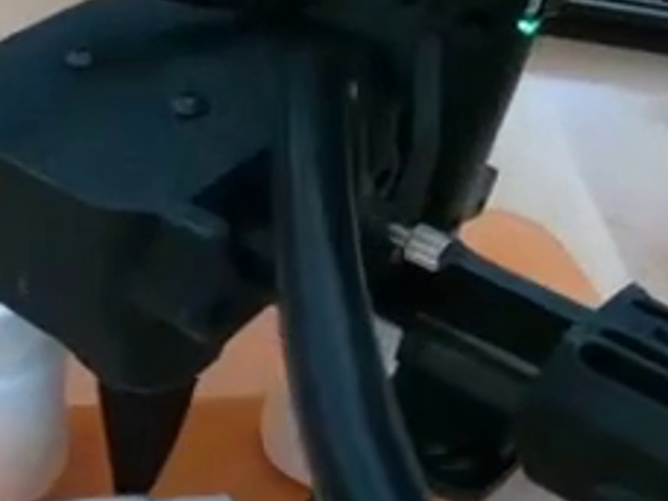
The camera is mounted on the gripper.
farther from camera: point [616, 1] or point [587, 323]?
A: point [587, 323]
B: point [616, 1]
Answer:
B
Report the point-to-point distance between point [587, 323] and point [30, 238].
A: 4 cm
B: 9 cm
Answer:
B
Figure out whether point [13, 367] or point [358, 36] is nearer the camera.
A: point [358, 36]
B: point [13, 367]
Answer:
A
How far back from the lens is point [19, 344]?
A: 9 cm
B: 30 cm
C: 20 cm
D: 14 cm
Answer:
C
